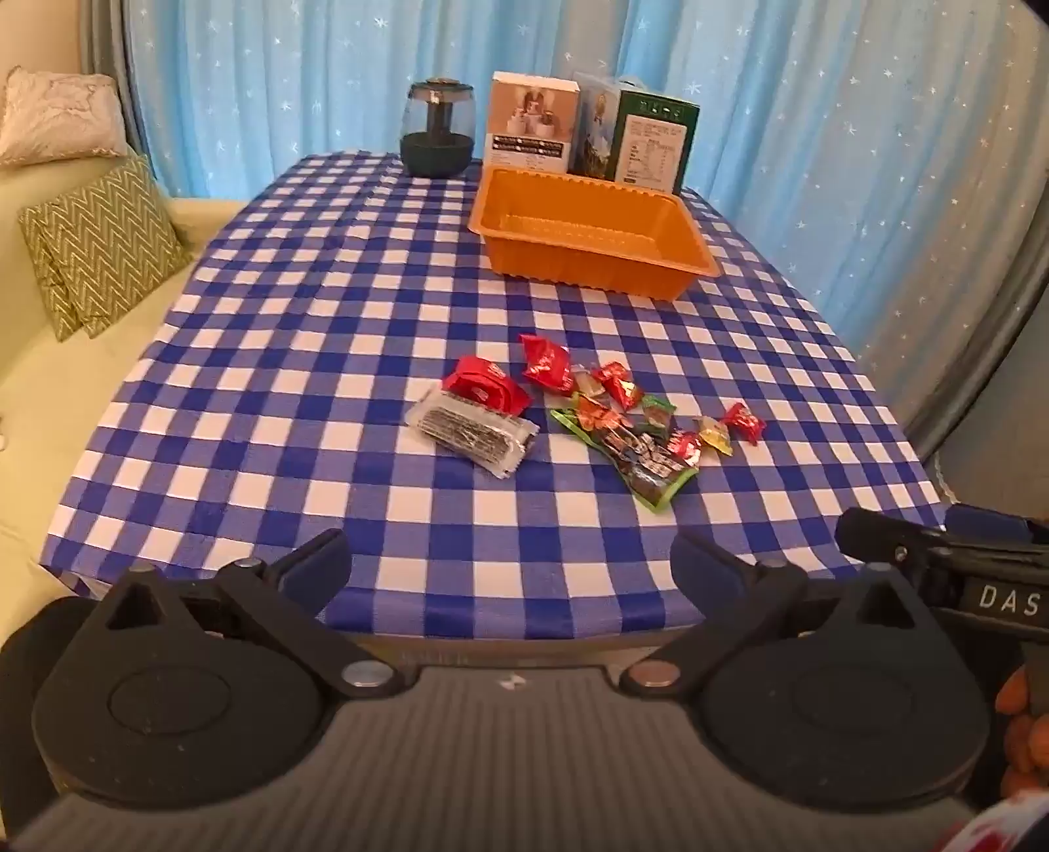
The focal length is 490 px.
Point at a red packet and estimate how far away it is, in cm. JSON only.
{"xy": [475, 380], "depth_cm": 36.7}
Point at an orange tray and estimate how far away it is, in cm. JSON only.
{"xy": [570, 229], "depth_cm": 62.4}
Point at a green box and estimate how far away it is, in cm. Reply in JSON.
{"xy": [635, 134], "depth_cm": 59.2}
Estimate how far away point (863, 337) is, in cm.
109.8
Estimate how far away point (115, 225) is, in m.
0.85
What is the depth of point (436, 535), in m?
0.30
